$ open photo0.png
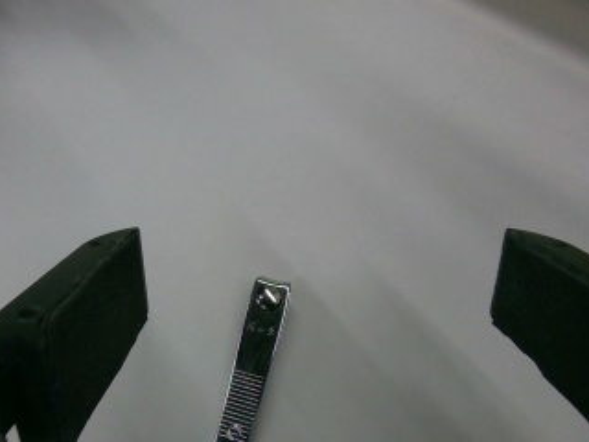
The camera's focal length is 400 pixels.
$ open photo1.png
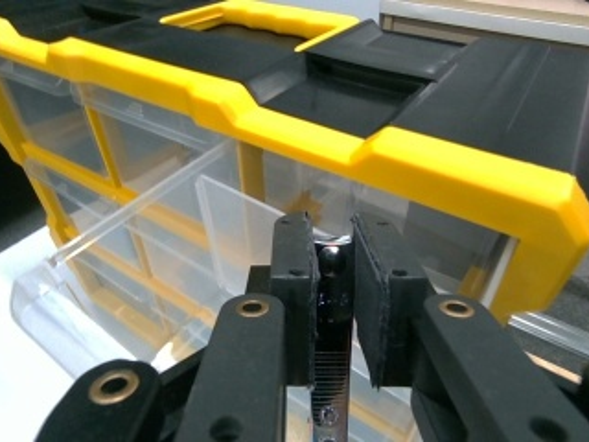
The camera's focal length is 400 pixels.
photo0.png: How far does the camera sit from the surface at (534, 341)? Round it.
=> 8 centimeters
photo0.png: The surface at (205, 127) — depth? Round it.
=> 18 centimeters
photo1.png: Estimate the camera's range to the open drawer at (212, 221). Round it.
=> 18 centimeters
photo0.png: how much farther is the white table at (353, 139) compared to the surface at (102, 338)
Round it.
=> 10 centimeters
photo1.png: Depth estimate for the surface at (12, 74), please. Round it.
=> 26 centimeters
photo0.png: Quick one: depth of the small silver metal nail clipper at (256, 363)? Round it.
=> 12 centimeters
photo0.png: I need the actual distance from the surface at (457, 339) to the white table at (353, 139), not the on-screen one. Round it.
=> 9 centimeters
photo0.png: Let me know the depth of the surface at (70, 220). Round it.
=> 16 centimeters
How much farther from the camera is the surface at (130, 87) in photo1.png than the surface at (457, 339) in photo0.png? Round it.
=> 8 centimeters
